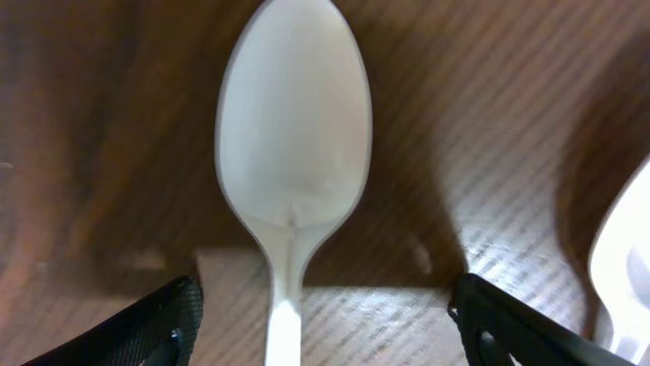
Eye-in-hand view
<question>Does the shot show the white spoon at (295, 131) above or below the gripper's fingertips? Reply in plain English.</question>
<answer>In the shot, the white spoon at (295, 131) is above the gripper's fingertips.</answer>
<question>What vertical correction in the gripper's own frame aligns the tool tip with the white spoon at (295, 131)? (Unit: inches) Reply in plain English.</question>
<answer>The TCP, moving up or down in the tool frame to center on the white spoon at (295, 131), needs to go 1.9 in up.</answer>
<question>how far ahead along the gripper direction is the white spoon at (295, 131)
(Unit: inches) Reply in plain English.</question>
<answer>Counting only the direction the gripper points, the white spoon at (295, 131) is ahead of the jaw tips by 0.3 in.</answer>
